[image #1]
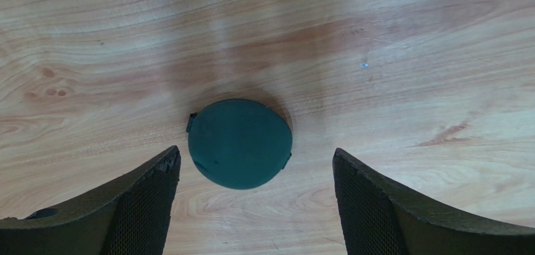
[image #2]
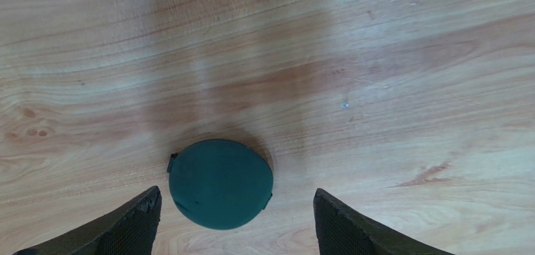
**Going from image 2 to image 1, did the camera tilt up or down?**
down

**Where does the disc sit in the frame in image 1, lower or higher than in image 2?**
higher

